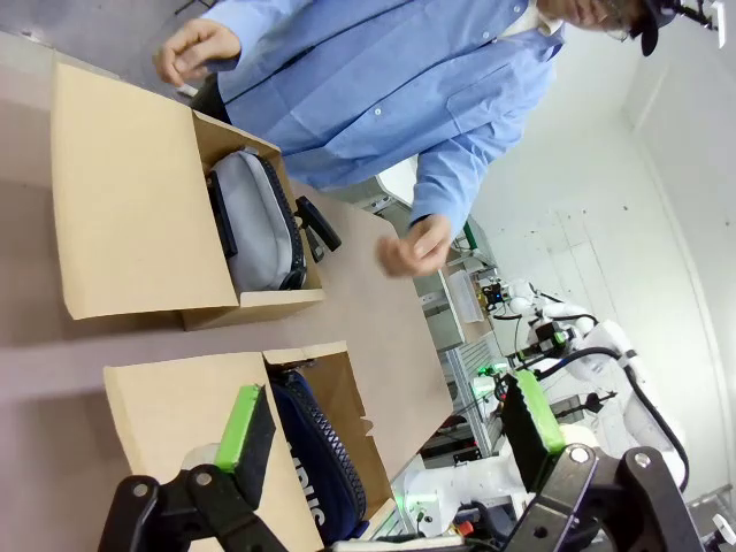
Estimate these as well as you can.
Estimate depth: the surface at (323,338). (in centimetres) 68.5 cm.
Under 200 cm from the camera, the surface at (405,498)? Yes.
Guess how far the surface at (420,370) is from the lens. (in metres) 1.039 m.
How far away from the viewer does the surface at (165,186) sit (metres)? 0.352 m.
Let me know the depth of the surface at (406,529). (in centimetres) 92.7 cm.
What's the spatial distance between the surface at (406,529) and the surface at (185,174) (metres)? 0.955 m.
